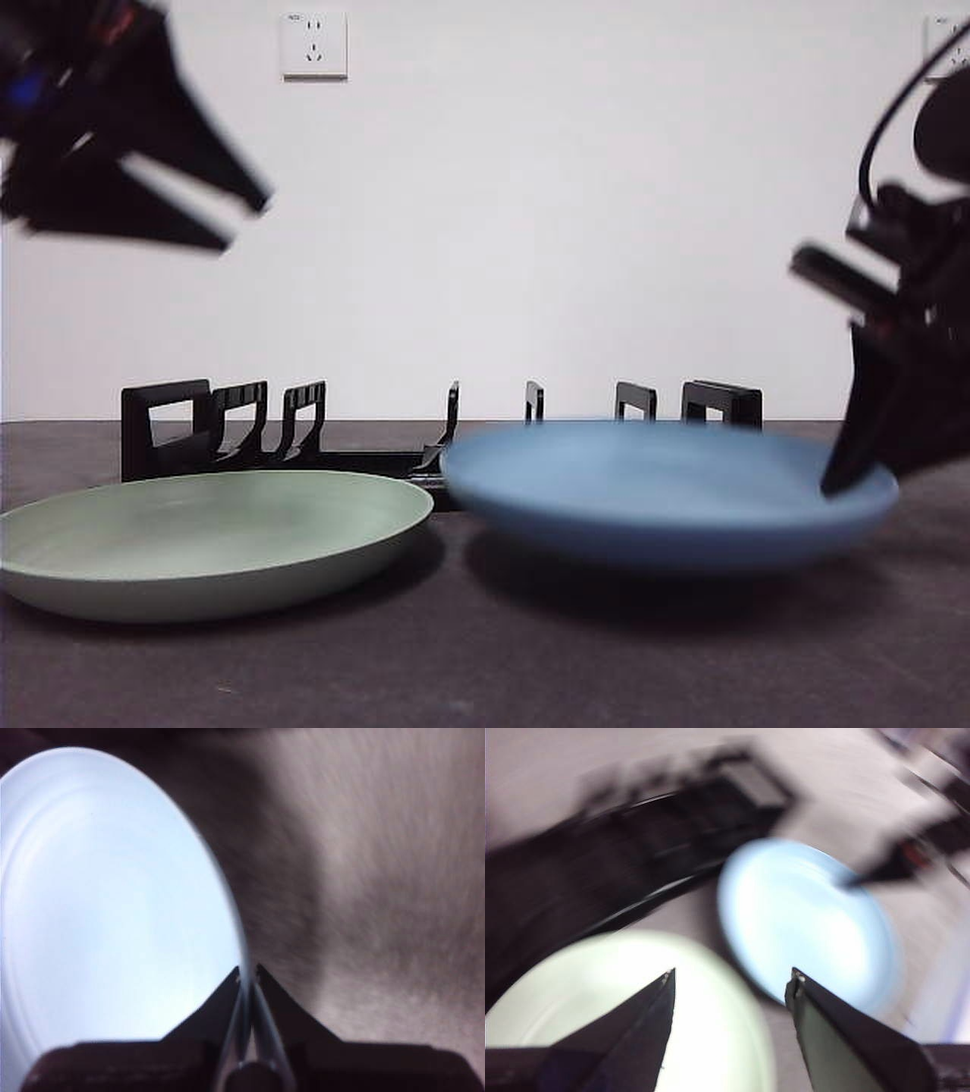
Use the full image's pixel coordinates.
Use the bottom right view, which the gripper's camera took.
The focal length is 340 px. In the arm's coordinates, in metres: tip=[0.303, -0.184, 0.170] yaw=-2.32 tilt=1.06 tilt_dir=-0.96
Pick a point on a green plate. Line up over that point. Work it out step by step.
Green plate: at (701, 1020)
Going straight down, the gripper lands at: (656, 1076)
Error right in the picture ≈ 0.031 m
Error up in the picture ≈ 0.046 m
Picture right, in the arm's axes = (cos(yaw), sin(yaw)) = (cos(-2.32), sin(-2.32)) = (-0.681, -0.732)
Picture up, in the arm's axes = (-sin(yaw), cos(yaw)) = (0.732, -0.681)
Move = error right · picture right + error up · picture up = 0.031 · (-0.681, -0.732) + 0.046 · (0.732, -0.681) = (0.013, -0.054) m
Target = tip + move = (0.303, -0.184) + (0.013, -0.054) = (0.316, -0.238) m
Length of the move = √(0.013² + (-0.054)²) = 0.056 m
Already lined up (within 0.02 m)? 0.056 ≥ 0.02, so no
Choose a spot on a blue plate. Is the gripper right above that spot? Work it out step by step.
Blue plate: at (807, 921)
Going straight down, the gripper lands at: (656, 1076)
Error right in the picture ≈ 0.149 m
Error up in the picture ≈ 0.175 m
Picture right, in the arm's axes = (cos(yaw), sin(yaw)) = (cos(-2.32), sin(-2.32)) = (-0.681, -0.732)
Picture up, in the arm's axes = (-sin(yaw), cos(yaw)) = (0.732, -0.681)
Move = error right · picture right + error up · picture up = 0.149 · (-0.681, -0.732) + 0.175 · (0.732, -0.681) = (0.027, -0.228) m
Target = tip + move = (0.303, -0.184) + (0.027, -0.228) = (0.330, -0.412) m
Length of the move = √(0.027² + (-0.228)²) = 0.230 m
Lined up (within 0.02 m)? 0.230 ≥ 0.02, so no
